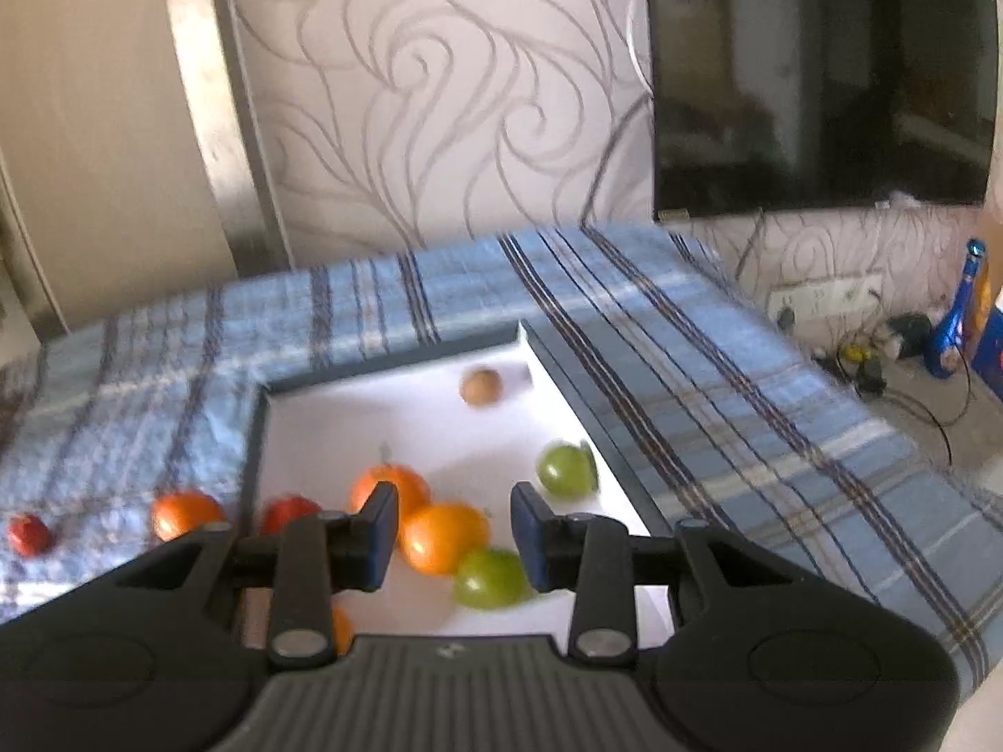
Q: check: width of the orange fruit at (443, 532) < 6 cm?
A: yes
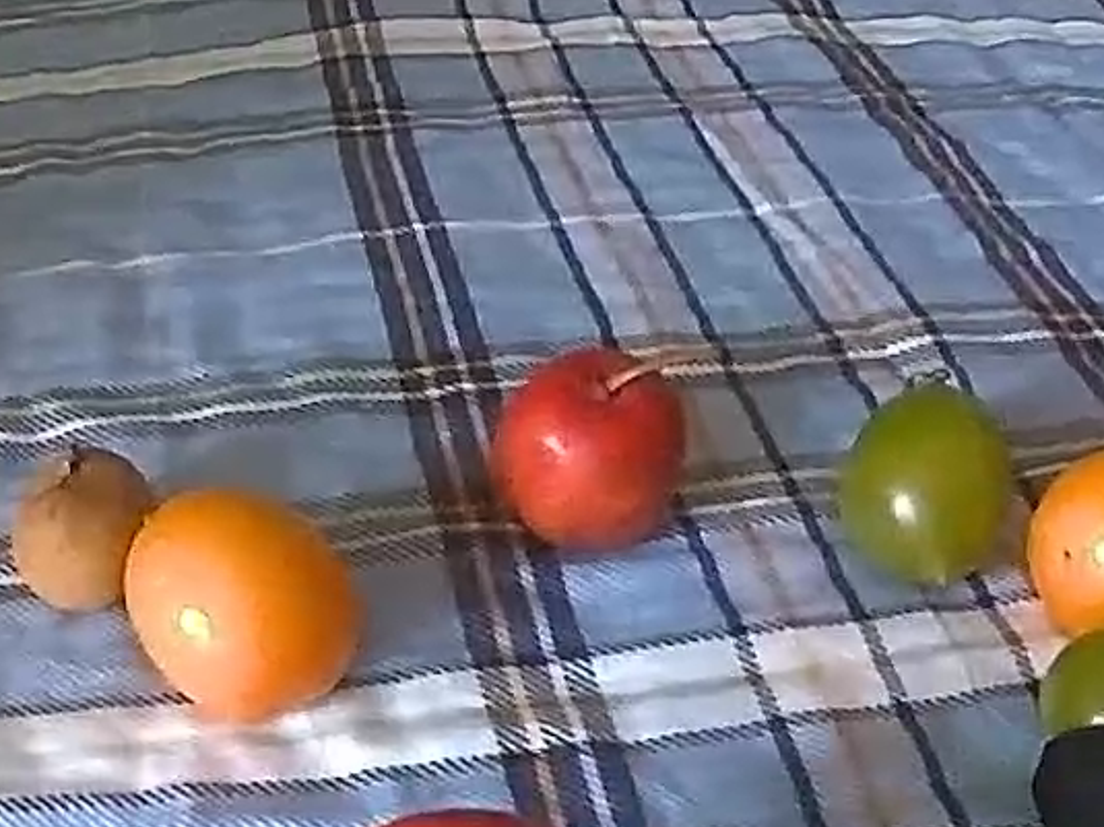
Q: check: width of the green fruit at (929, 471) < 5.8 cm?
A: yes
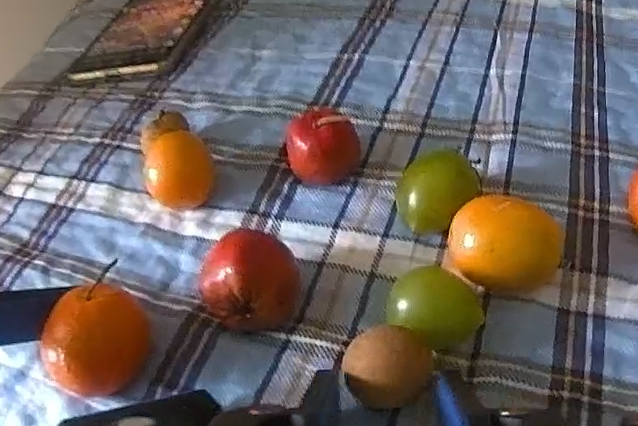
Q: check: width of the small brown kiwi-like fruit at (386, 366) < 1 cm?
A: no
